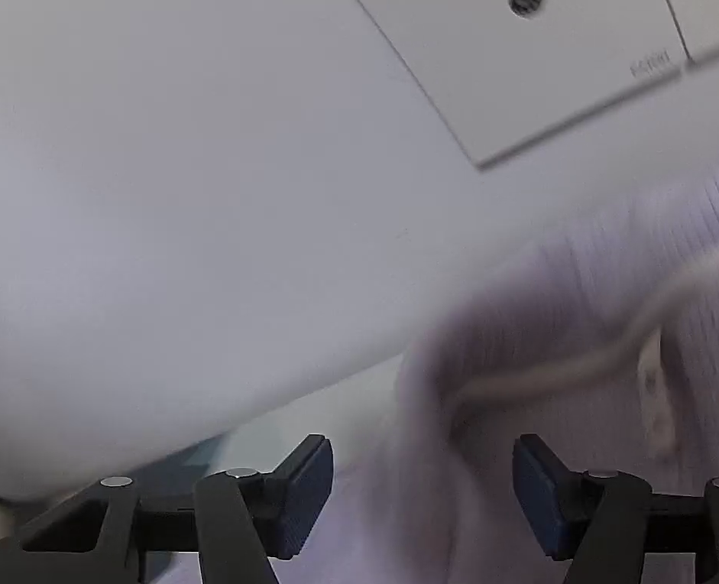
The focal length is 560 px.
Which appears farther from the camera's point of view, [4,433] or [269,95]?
[4,433]

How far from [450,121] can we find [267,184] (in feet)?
0.229

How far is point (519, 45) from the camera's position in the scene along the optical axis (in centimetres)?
16.4

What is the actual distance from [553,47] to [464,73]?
0.030 metres

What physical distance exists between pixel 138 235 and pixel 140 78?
0.071 meters

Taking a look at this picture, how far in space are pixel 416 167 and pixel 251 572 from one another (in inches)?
6.32

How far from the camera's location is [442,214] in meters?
0.214

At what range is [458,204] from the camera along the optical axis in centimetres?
21.0

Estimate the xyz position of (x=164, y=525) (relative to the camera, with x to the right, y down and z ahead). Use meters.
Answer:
(-0.032, 0.037, 0.083)

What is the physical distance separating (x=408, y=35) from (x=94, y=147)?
0.120 metres

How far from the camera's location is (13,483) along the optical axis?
410 mm

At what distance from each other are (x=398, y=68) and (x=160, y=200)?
0.103 m

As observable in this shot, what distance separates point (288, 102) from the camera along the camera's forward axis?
0.603 feet

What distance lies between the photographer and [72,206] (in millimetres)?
213

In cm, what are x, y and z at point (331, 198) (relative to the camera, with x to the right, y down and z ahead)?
(-1.0, -3.5, 21.1)

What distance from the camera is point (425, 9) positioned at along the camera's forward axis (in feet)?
0.519

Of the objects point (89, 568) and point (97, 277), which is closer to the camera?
point (89, 568)

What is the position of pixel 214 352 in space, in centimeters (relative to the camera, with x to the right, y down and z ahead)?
(-7.1, 2.9, 27.5)

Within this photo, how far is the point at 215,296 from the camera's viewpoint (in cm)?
24.8

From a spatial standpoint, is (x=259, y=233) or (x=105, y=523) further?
(x=259, y=233)

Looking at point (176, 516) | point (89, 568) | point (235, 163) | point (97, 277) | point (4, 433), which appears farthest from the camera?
point (4, 433)

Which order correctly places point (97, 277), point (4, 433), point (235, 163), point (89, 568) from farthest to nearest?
point (4, 433)
point (97, 277)
point (235, 163)
point (89, 568)

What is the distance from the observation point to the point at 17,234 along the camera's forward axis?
0.732 feet
